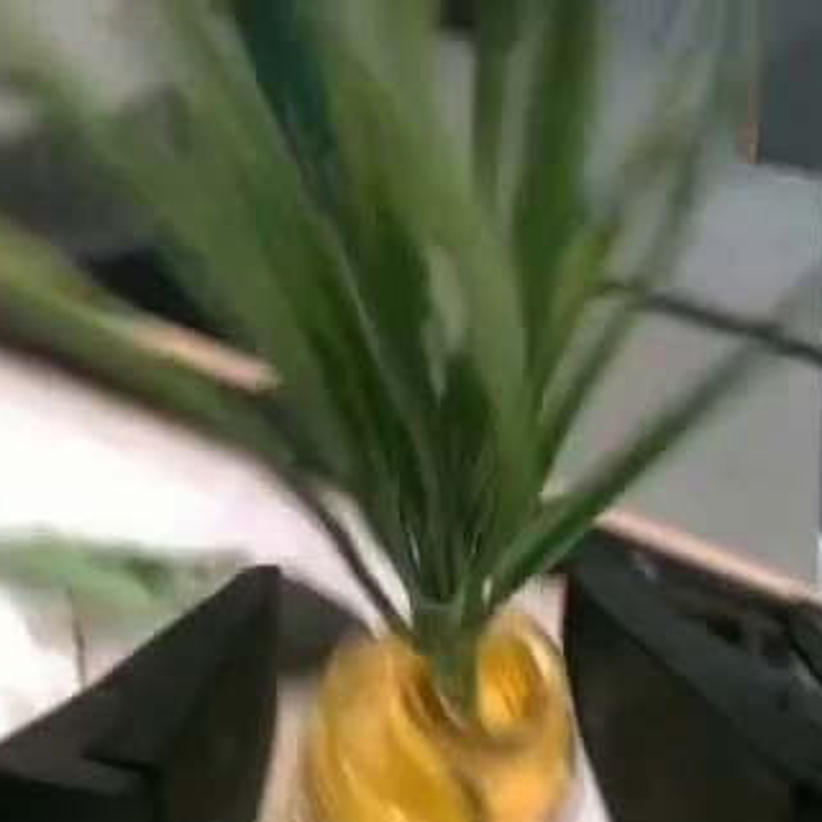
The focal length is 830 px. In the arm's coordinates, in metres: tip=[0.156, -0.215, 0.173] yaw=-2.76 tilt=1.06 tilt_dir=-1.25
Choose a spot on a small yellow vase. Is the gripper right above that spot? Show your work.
Small yellow vase: at (428, 754)
Where the gripper would land: (366, 788)
Gap right in the picture ≈ 0.011 m
Gap up in the picture ≈ 0.003 m
Picture right, in the arm's axes = (cos(yaw), sin(yaw)) = (cos(-2.76), sin(-2.76)) = (-0.928, -0.372)
Picture up, in the arm's axes = (-sin(yaw), cos(yaw)) = (0.372, -0.928)
Move = gap right · picture right + gap up · picture up = 0.011 · (-0.928, -0.372) + 0.003 · (0.372, -0.928) = (-0.009, -0.007) m
Target = tip + move = (0.156, -0.215) + (-0.009, -0.007) = (0.147, -0.222) m
Distance to move = √((-0.009)² + (-0.007)²) = 0.011 m
Lined up (within 0.02 m)? 0.011 < 0.02, so yes
